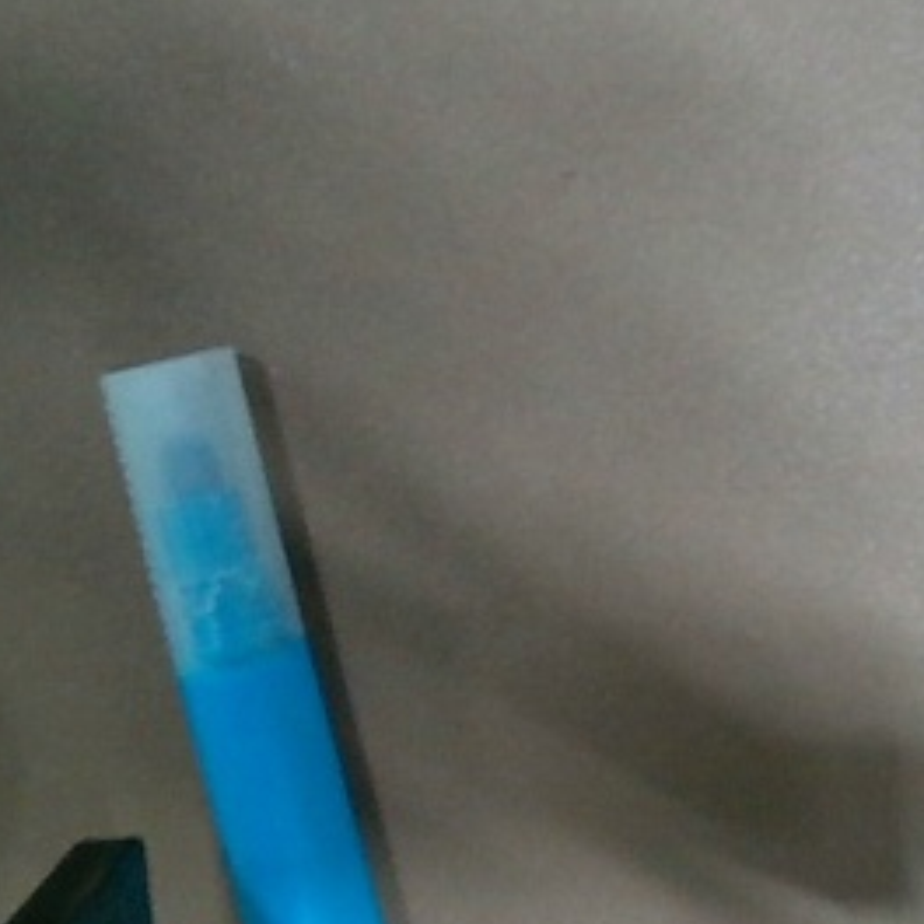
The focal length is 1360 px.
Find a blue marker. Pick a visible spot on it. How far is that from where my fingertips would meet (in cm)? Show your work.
Where the fingertips would meet: at (552, 859), depth: about 16.4 cm
Blue marker: at (285, 796), depth: about 15.1 cm
Forward = object depth - fingertip depth = 15.1 - 16.4 = -1.3 cm
Right of the fingertips: about -2.9 cm
Down from the fingertips: about -1.2 cm
Distance = sqrt(forward^2 + right^2 + down^2) = sqrt((-1.3)^2 + (-2.9)^2 + (-1.2)^2) = 3.4 cm
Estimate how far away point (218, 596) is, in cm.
15.0
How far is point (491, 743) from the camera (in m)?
0.160
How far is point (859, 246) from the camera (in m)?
0.153
